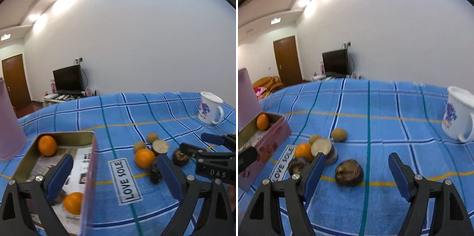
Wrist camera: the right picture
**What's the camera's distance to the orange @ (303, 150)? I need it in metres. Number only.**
0.153

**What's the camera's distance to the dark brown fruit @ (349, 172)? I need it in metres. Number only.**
0.131

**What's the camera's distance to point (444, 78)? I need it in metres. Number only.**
0.780

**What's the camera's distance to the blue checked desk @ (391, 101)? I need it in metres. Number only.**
0.277

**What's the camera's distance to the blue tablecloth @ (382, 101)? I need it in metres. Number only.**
0.281

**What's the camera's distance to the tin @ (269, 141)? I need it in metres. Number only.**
0.177

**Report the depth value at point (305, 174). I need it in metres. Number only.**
0.073

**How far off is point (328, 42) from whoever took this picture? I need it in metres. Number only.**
1.839

